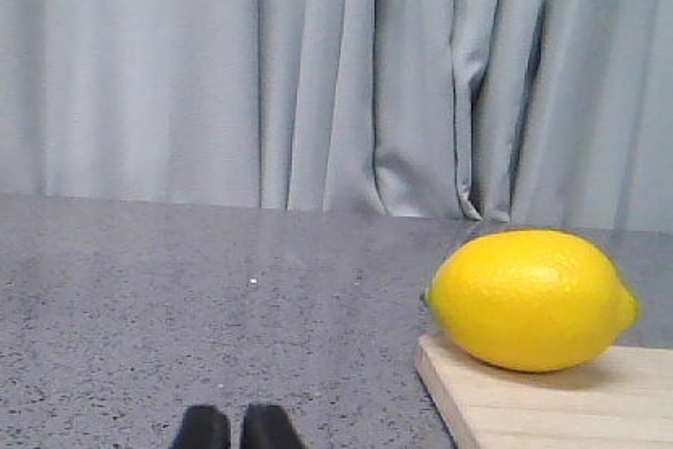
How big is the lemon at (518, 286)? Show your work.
Physical size ≈ 7.2 cm
Opposite edges: (472, 241), (590, 358)
Size in pixels = √((590 - 472)² + (358 - 241)²) = 166 px
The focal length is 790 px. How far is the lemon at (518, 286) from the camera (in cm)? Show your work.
Depth = focal length · physical size / size in pixels = 790 · 7.2 / 166 = 34.3 cm
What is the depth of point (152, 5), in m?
0.672
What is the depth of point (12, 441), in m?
0.323
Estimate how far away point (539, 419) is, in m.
0.334
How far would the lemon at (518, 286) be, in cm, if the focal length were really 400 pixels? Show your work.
Depth = focal length · physical size / size in pixels = 400 · 7.2 / 166 = 17.3 cm
